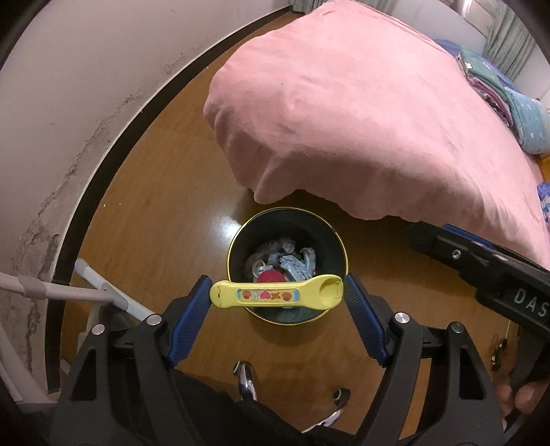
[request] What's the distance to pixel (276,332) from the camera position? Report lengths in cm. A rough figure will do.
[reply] 58 cm.
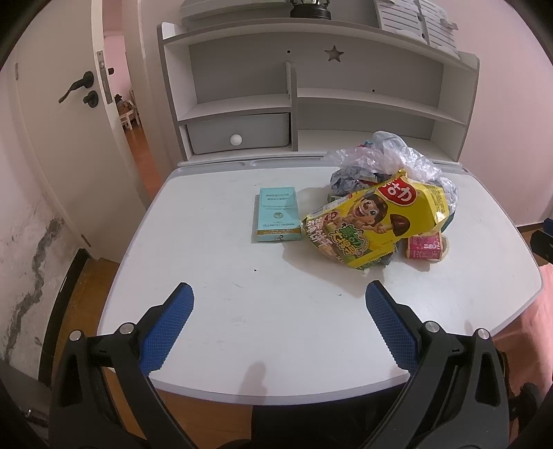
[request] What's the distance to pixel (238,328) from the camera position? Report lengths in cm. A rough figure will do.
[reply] 19 cm.
